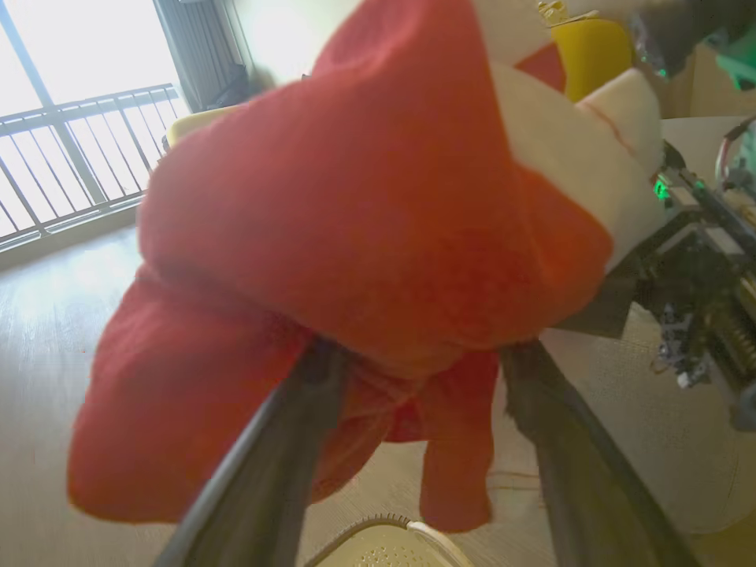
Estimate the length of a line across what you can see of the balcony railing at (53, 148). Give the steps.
Actual size ≈ 82.9 cm
Edge pixels: (44, 108), (71, 222)
Size in the image = √((71 - 44)² + (222 - 108)²) = 117 px
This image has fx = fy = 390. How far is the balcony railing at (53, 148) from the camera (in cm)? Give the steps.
Depth = focal length · actual size / size in the image = 390 · 82.9 / 117 = 276.3 cm
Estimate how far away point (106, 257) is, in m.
2.210
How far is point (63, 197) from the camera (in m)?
2.816
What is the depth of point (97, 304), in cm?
161.5
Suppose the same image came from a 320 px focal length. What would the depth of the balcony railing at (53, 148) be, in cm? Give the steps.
Depth = focal length · actual size / size in the image = 320 · 82.9 / 117 = 226.7 cm
